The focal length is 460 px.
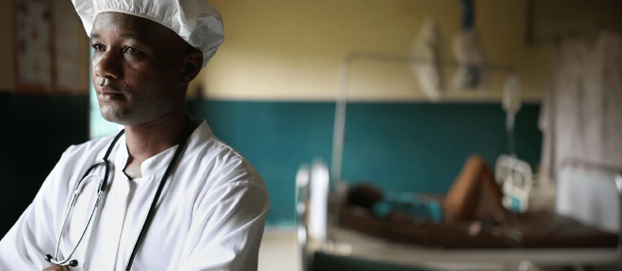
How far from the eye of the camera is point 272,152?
4793mm

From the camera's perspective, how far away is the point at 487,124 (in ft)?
16.8

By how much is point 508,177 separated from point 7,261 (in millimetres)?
4719

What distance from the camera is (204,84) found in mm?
4535

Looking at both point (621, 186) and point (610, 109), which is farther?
point (610, 109)

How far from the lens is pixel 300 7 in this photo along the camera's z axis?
184 inches

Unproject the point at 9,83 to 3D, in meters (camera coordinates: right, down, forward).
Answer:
(-0.65, -0.11, 0.99)

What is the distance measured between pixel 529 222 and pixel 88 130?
308 centimetres

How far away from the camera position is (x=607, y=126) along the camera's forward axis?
3.72 metres

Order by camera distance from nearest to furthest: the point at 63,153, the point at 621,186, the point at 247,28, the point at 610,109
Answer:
the point at 63,153 < the point at 621,186 < the point at 610,109 < the point at 247,28

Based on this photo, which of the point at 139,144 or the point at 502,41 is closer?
the point at 139,144

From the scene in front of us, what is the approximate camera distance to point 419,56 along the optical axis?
358 centimetres

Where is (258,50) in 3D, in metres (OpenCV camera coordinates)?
(-0.54, -0.86, 4.64)

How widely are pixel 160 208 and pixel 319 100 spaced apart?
4.01m

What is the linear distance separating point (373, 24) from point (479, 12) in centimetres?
121

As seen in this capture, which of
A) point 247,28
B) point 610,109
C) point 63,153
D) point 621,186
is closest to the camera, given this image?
point 63,153

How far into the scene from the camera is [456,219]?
3.28m

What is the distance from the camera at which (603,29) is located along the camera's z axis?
3.79 meters

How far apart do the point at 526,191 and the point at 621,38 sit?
1.45 metres

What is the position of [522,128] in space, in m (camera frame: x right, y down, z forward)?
(2.40, -0.08, 5.17)

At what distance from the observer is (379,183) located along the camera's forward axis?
16.4 feet

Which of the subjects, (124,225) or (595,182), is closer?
(124,225)

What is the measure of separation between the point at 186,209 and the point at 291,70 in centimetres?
396
